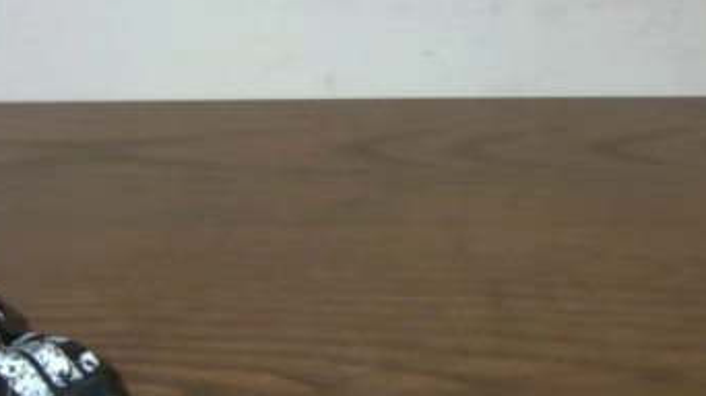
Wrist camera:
Can you see whether the surface at (312, 265) or the surface at (283, 73) is farther from the camera? Format: JSON
Answer:
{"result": "surface at (283, 73)"}
So how far away from us is the surface at (525, 7) in this picture? Use mm. Format: JSON
Answer:
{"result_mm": 564}
Length of the straight line joining the surface at (91, 9) and the surface at (89, 83)? Use mm. Format: JSON
Answer:
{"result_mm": 68}
How far from the camera would you say the surface at (686, 48) is? Use mm. Format: JSON
Answer:
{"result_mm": 569}
how far away is the surface at (238, 130) from the camera in this shot
Use mm. Format: JSON
Answer:
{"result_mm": 576}
